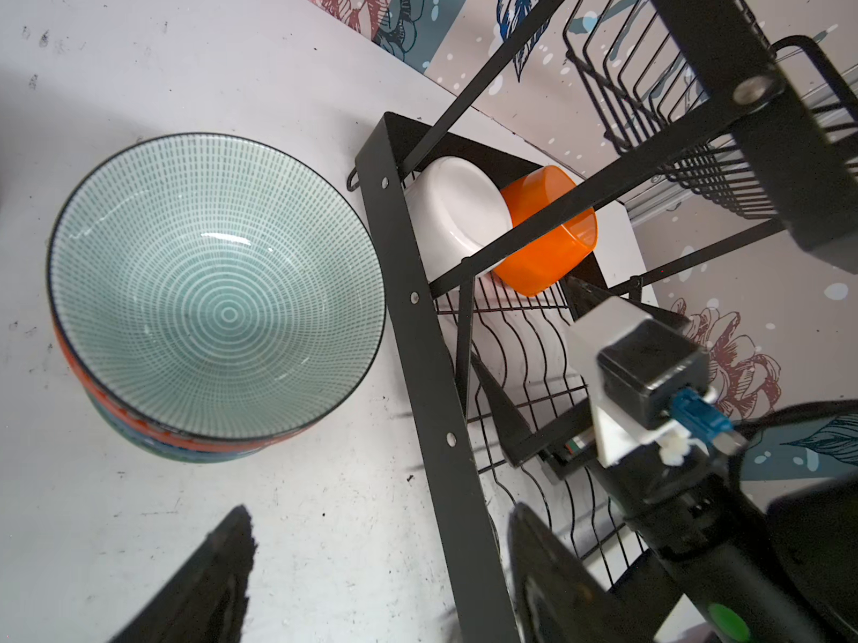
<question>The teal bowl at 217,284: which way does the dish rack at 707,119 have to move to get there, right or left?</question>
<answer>left</answer>
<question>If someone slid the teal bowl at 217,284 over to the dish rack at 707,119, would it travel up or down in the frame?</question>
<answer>up</answer>
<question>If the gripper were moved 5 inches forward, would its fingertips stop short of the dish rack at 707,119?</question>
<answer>no</answer>
